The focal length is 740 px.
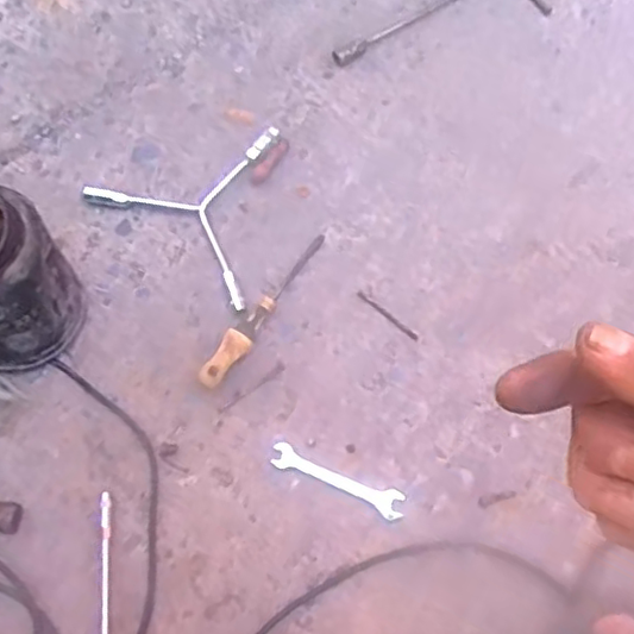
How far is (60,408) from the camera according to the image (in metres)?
0.78

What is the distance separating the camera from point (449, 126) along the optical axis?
3.030 ft

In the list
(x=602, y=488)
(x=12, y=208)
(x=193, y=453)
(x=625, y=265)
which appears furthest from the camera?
(x=625, y=265)

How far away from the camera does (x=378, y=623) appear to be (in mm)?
727

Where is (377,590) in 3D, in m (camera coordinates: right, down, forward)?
(0.060, 0.272, 0.736)

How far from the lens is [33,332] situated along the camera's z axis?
28.90 inches

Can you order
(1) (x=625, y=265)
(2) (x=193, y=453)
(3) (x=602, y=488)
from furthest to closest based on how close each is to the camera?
(1) (x=625, y=265)
(2) (x=193, y=453)
(3) (x=602, y=488)

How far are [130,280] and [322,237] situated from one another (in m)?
0.23

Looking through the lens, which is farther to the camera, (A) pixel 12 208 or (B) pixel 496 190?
(B) pixel 496 190

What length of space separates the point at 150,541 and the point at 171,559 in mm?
28

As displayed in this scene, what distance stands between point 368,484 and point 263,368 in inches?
6.62

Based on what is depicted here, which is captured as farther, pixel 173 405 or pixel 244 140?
pixel 244 140

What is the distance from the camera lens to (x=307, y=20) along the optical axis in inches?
39.01

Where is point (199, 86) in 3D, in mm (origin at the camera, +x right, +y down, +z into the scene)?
(-149, -293, 948)

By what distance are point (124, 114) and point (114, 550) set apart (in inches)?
20.70

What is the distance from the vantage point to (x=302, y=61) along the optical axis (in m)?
0.96

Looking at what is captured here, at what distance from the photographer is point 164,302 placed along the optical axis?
83.7 centimetres

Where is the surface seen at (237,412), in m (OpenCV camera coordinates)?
(-0.085, 0.101, 0.792)

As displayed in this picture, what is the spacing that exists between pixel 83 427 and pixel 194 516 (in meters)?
0.15

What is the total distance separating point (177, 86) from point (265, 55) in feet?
0.40

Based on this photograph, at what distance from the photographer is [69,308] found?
31.01 inches

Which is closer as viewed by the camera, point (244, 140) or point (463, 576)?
point (463, 576)

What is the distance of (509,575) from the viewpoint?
743 millimetres
